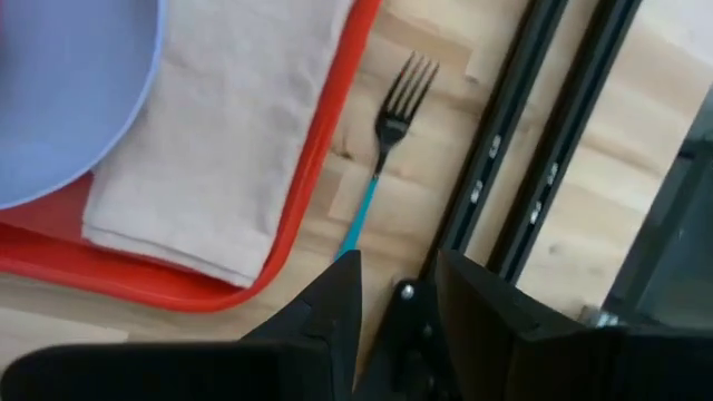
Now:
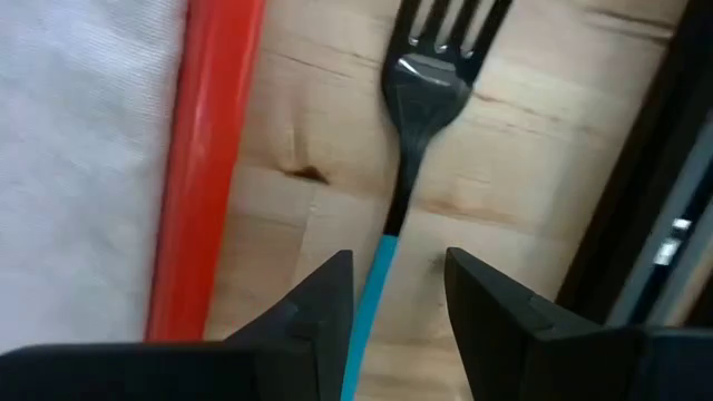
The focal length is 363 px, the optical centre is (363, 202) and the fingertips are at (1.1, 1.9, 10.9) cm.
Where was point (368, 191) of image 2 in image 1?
[366, 164]
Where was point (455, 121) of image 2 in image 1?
[401, 141]
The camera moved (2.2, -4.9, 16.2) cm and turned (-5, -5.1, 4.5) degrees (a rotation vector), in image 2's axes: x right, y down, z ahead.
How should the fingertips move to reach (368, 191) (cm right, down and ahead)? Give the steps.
Match in image 1: (366, 164)
Lens distortion: small
With the camera's turn undone = (366, 164) rotated by (5, 5.1, -4.5) degrees = (394, 130)
Parallax in y = 130 - 191 = -61 px
Pixels from centre = 130 - 202 = -72 px
Depth = (focal length * move down - pixels from centre * move ahead) / parallax = (363 * (-4.9) - (-72) * 16.2) / (-61) = (-1778.7 - (-1166.4)) / (-61) = -612.3 / (-61) = 10.0 cm
Right of the camera = (x - centre x) * depth / focal length = (368 - 363) * 10.0 / 363 = 0.1 cm
Down from the camera = (y - centre y) * depth / focal length = (191 - 202) * 10.0 / 363 = -0.3 cm
Offset = (right, down, depth) - fingertips = (0.1, -0.3, 10.0) - (1.1, 1.9, 10.9) = (-1.0, -2.2, -0.9) cm
Would the fingertips close on that exact spot? no
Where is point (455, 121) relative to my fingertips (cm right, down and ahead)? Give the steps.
Match in image 1: (401, 141)
Lens distortion: small
With the camera's turn undone = (401, 141) rotated by (5, 5.1, -4.5) degrees = (429, 103)
Parallax in x = 429 - 455 = -26 px
Pixels from centre = 429 - 363 = 66 px
Depth = (focal length * move right - pixels from centre * move ahead) / parallax = (363 * 2.2 - 66 * 16.2) / (-26) = (798.6 - 1069.2) / (-26) = -270.6 / (-26) = 10.4 cm
Right of the camera = (x - centre x) * depth / focal length = (455 - 363) * 10.4 / 363 = 2.6 cm
Down from the camera = (y - centre y) * depth / focal length = (121 - 202) * 10.4 / 363 = -2.3 cm
Offset = (right, down, depth) - fingertips = (2.6, -2.3, 10.4) - (1.1, 1.9, 10.9) = (1.5, -4.2, -0.5) cm
Would the fingertips close on that exact spot? no
